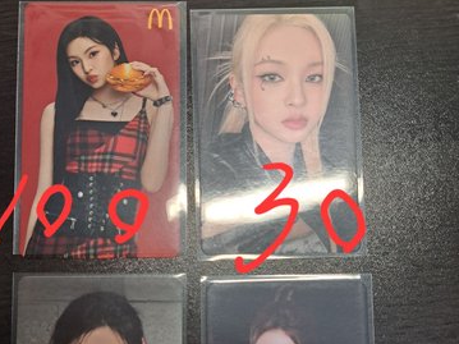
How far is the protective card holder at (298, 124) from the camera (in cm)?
16.6
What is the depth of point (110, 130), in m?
0.164
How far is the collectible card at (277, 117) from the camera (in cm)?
16.6
